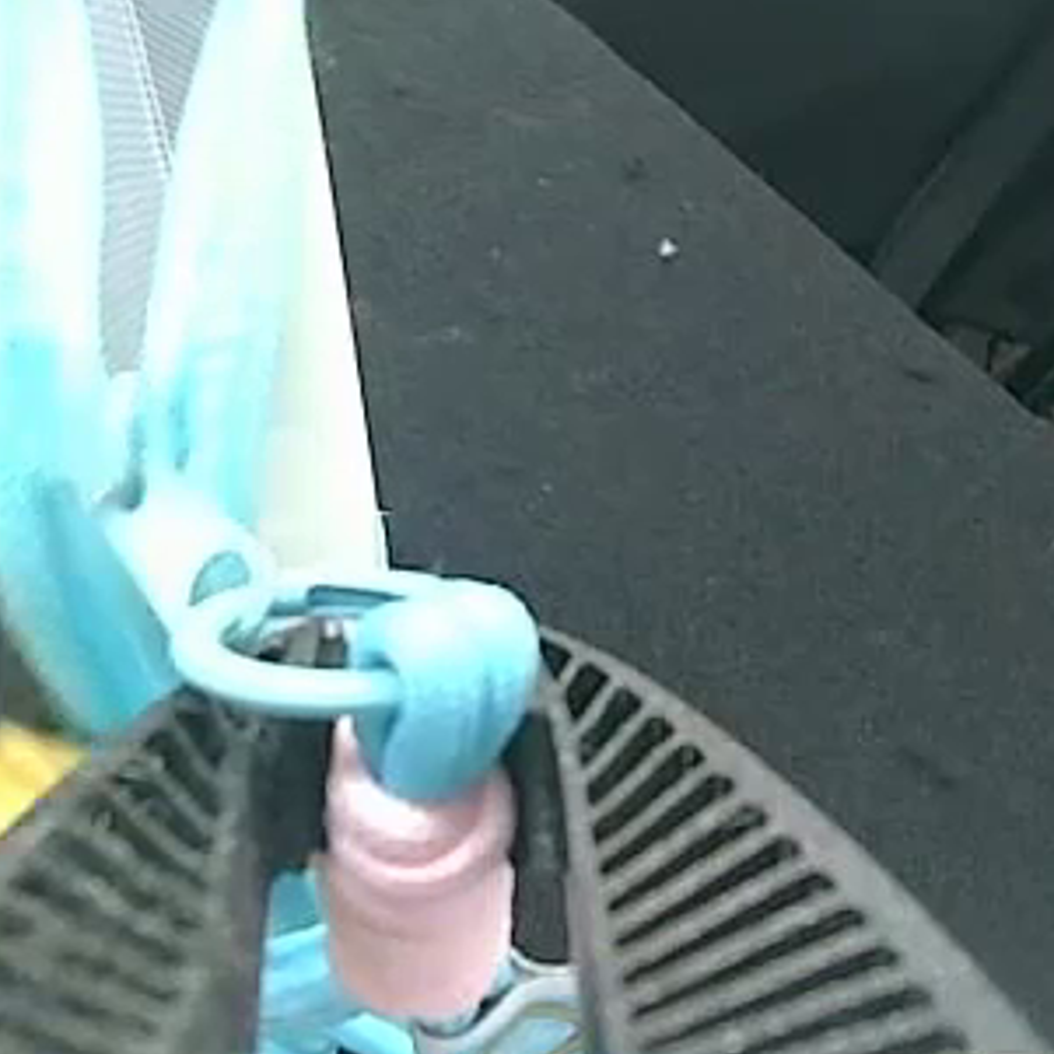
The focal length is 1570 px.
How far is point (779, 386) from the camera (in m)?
0.436
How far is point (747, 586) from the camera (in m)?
0.388
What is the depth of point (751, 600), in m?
0.386
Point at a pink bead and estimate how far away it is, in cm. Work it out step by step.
Position in the image: (418, 887)
Edges: (320, 868), (509, 874)
Size in the image = √((509 − 320)² + (874 − 868)²) = 189 px
True size ≈ 1.5 cm
Depth = focal length × true size ÷ size in the image = 1570 × 1.5 ÷ 189 = 12.5 cm
